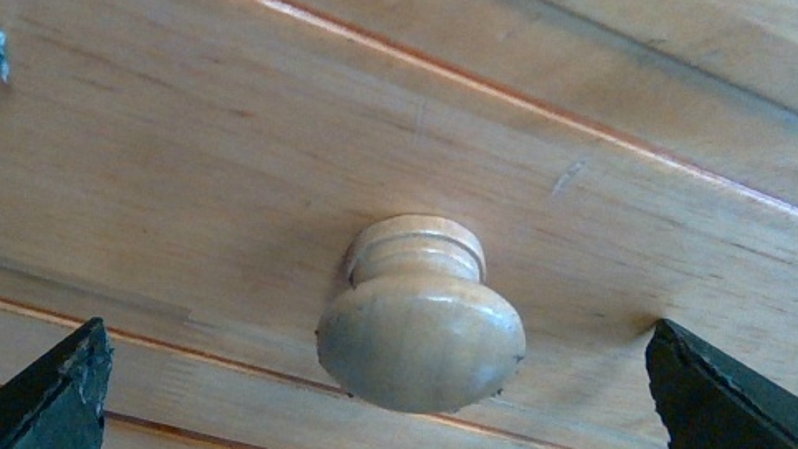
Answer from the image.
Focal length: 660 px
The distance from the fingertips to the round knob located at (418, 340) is 23 mm.
